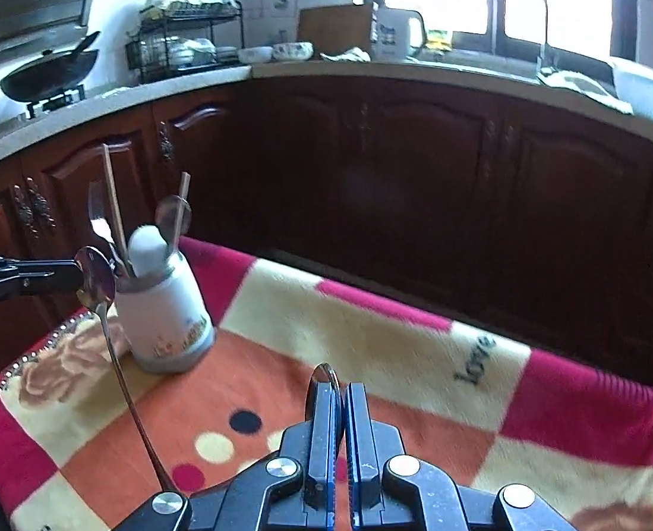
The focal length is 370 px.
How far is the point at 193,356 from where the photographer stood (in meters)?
0.391

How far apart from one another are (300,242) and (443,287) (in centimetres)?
56.1

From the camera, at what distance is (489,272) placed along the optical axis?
99.1 cm

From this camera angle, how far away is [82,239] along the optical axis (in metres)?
0.819

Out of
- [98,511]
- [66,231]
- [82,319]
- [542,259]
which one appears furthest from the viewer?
[542,259]

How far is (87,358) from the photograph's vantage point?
40.3 cm

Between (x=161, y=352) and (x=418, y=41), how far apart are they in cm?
135.0

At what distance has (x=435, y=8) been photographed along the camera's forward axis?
4.063 ft

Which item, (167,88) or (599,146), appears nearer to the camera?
(599,146)

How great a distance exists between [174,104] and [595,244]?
3.954ft

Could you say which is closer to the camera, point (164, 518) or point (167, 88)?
point (164, 518)

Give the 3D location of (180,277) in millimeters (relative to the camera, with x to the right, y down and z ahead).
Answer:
(-152, 11, 363)

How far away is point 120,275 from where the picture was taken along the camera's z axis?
363 millimetres

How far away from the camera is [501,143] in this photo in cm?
80.5

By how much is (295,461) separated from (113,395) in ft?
1.238

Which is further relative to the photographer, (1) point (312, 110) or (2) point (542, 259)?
(1) point (312, 110)

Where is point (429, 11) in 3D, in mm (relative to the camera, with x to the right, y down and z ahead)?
(432, -1110, 1260)

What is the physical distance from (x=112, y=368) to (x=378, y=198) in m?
0.893

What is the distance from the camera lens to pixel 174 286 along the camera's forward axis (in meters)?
0.355

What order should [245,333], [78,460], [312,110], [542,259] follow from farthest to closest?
[312,110] > [542,259] > [245,333] > [78,460]

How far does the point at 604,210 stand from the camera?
70.6cm

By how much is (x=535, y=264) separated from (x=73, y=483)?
1067 mm

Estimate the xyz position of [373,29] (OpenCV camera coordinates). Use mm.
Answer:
(189, -994, 1299)
